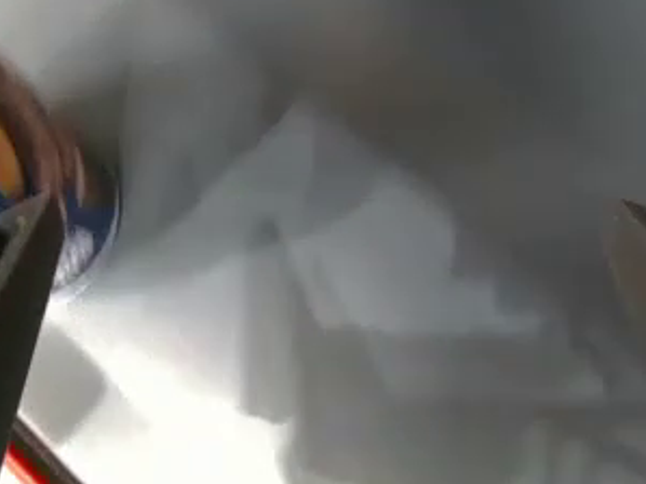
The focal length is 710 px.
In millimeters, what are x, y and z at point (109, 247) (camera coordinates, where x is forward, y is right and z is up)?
(243, -75, -2)

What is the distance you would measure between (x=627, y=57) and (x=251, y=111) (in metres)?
0.14

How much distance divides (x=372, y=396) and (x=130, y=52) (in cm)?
15.5

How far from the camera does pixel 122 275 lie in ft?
0.79

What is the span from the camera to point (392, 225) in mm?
243

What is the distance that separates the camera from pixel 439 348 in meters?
0.23

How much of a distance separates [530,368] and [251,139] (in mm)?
123

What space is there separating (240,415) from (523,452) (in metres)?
0.09

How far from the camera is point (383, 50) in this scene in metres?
0.26

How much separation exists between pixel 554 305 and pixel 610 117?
0.233ft

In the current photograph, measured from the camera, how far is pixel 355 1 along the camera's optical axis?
26.8 cm

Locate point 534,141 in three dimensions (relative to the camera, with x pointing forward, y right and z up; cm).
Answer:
(25.0, 7.3, 3.5)

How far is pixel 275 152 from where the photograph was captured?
0.25 m

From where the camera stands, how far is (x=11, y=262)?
0.325 ft

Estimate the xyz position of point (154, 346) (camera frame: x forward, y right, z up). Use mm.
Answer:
(234, -57, -35)

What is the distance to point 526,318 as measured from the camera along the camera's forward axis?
23.3cm

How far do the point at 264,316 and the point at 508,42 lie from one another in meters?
0.13

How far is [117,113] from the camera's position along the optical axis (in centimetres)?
25.8
